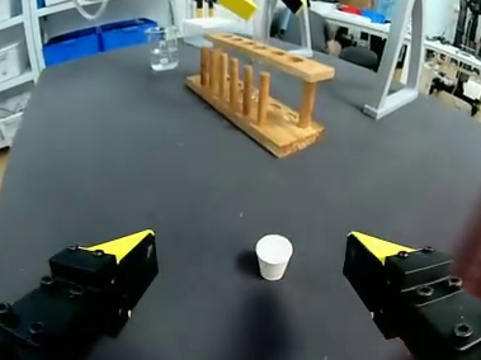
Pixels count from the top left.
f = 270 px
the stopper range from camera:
14.5 cm
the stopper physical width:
2.0 cm
